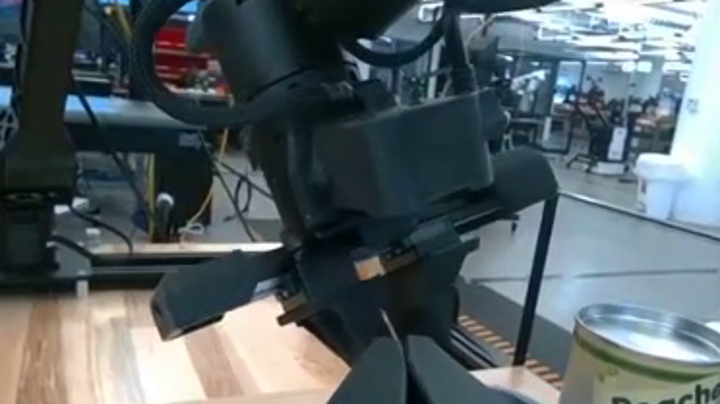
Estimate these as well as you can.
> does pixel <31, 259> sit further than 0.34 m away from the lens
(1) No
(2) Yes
2
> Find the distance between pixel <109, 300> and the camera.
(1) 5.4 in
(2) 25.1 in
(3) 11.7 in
2
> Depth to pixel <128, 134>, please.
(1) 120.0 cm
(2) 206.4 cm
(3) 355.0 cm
1
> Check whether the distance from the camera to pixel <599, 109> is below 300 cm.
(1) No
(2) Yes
1
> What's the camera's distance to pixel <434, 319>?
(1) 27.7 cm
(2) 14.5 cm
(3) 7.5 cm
1
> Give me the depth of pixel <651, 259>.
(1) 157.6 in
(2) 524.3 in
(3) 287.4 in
1
